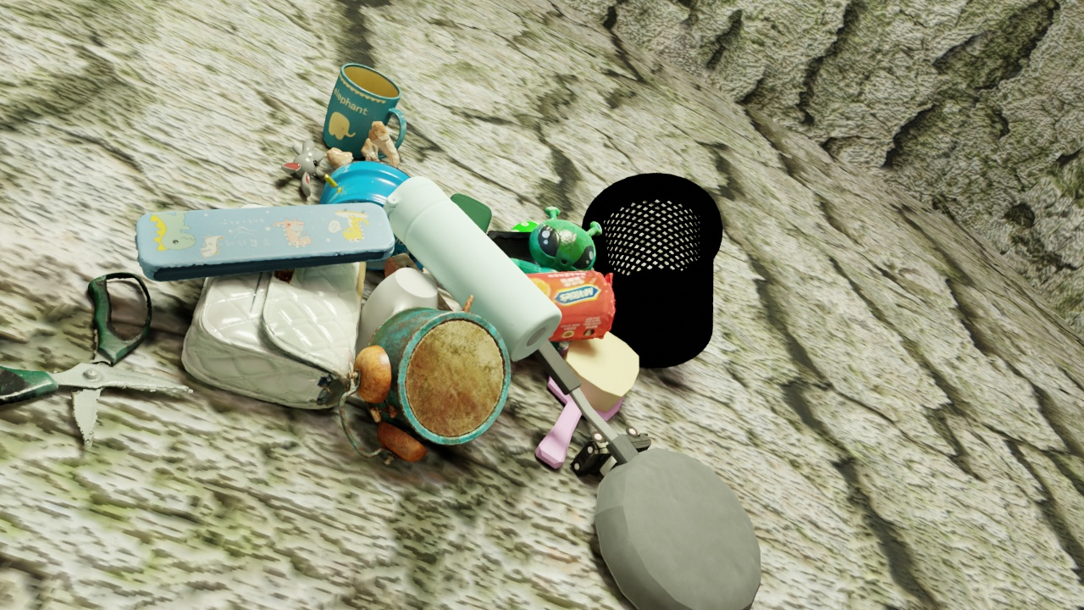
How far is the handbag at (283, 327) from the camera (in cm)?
69.4
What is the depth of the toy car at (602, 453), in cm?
78.6
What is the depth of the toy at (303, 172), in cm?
94.5
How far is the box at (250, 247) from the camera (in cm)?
66.3
